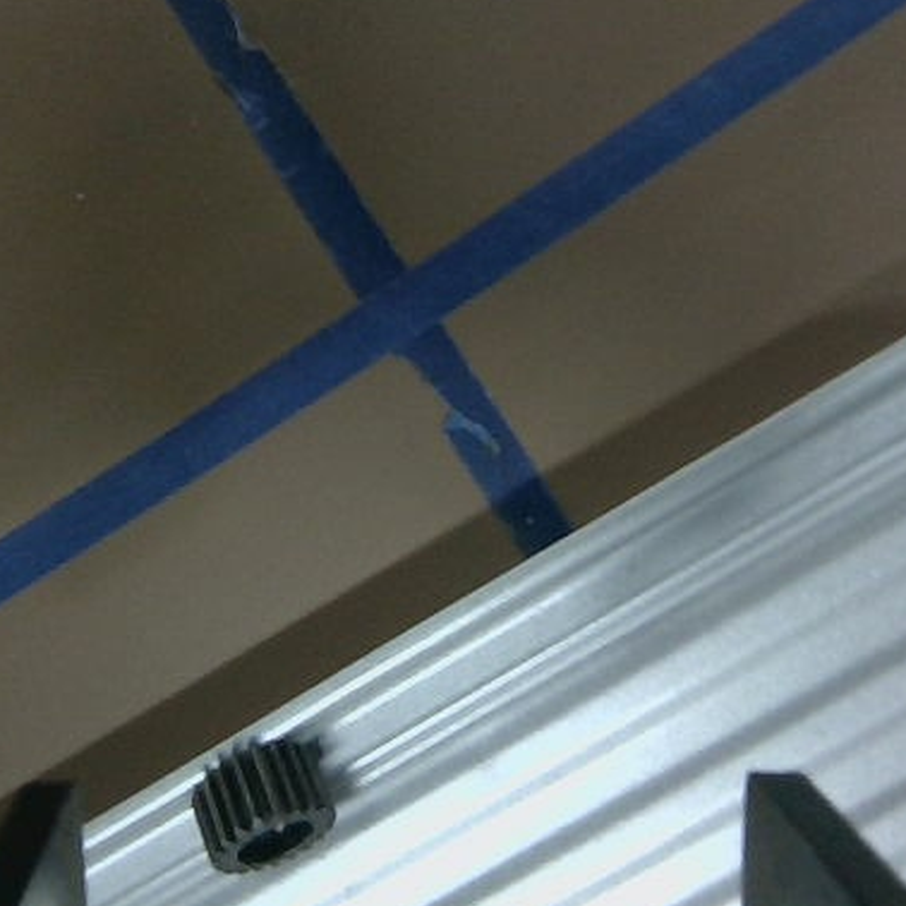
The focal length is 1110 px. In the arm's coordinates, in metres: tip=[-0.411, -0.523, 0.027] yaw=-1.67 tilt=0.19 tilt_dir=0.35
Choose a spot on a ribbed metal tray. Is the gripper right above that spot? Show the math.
Ribbed metal tray: pixel (842, 602)
Spot straight below the gripper: (408, 755)
Gap right in the image ≈ 0.072 m
Gap up in the image ≈ 0.025 m
Image right, in the arm's axes = (cos(yaw), sin(yaw)) = (cos(-1.67), sin(-1.67)) = (-0.099, -0.995)
Image up, in the arm's axes = (-sin(yaw), cos(yaw)) = (0.995, -0.099)
Move = gap right · image right + gap up · image up = 0.072 · (-0.099, -0.995) + 0.025 · (0.995, -0.099) = (0.018, -0.074) m
Goal = tip + move = (-0.411, -0.523) + (0.018, -0.074) = (-0.393, -0.597) m
Length of the move = √(0.018² + (-0.074)²) = 0.076 m
Lined up (within 0.02 m)? 0.076 ≥ 0.02, so no
